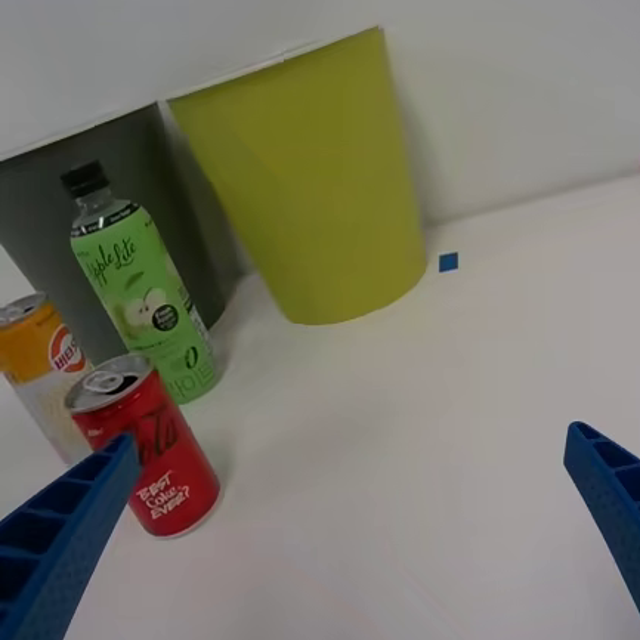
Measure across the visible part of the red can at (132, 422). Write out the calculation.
Real size ≈ 11.0 cm
Opposite edges: (97, 368), (197, 522)
Size in the image = sqrt((197 - 97)^2 + (522 - 368)^2) = 184 px
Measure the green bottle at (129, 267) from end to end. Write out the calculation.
Real size ≈ 20.2 cm
Opposite edges: (79, 167), (194, 397)
Size in the image = sqrt((194 - 79)^2 + (397 - 167)^2) = 257 px
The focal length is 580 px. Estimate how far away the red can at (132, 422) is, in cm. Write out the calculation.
Depth = focal length * real size / size in the image = 580 * 11.0 / 184 = 34.7 cm
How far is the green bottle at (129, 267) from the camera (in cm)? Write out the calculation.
Depth = focal length * real size / size in the image = 580 * 20.2 / 257 = 45.6 cm
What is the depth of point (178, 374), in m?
0.473
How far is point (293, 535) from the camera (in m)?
0.324
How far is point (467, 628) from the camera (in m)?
0.248
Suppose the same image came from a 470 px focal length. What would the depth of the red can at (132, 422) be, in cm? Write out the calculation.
Depth = focal length * real size / size in the image = 470 * 11.0 / 184 = 28.1 cm
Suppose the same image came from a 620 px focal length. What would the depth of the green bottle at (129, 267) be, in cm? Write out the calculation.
Depth = focal length * real size / size in the image = 620 * 20.2 / 257 = 48.7 cm
